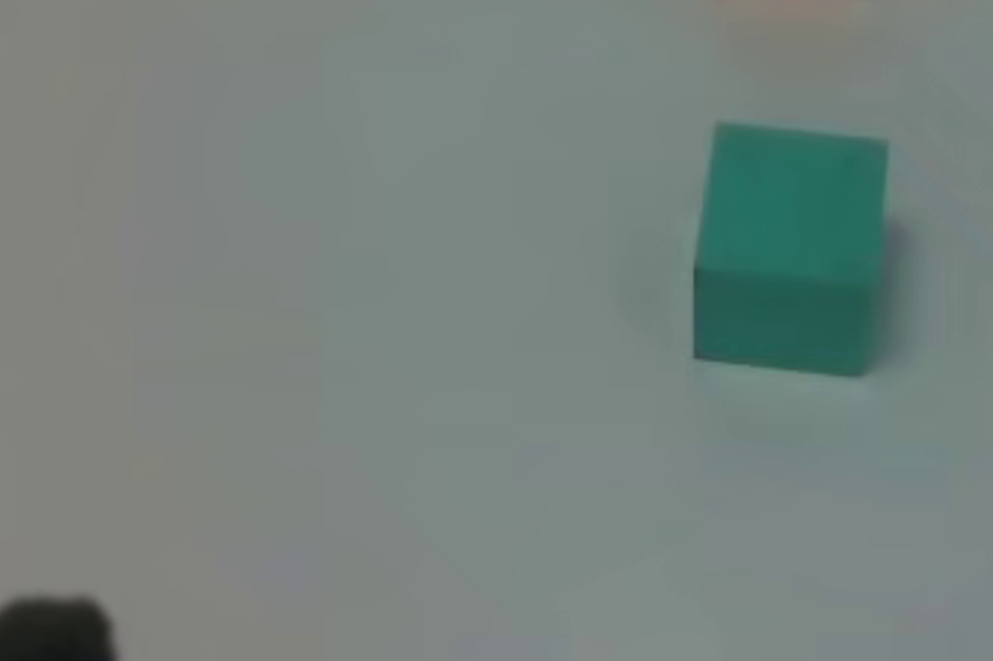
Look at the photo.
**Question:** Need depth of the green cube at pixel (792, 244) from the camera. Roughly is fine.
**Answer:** 39 cm.

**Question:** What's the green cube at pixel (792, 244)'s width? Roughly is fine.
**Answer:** 4 cm.

